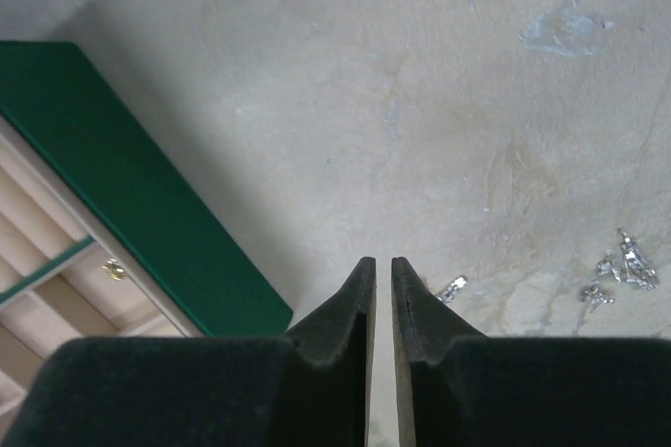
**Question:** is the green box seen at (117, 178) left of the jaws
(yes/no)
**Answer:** Yes.

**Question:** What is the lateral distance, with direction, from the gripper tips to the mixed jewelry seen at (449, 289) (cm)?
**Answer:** 3.5 to the right

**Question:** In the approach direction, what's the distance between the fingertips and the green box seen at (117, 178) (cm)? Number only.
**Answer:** 4.1

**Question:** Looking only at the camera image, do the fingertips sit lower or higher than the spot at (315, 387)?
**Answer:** Higher.

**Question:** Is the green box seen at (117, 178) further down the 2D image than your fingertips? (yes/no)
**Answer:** No.

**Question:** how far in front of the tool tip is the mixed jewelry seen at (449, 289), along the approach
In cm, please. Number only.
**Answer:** 3.2

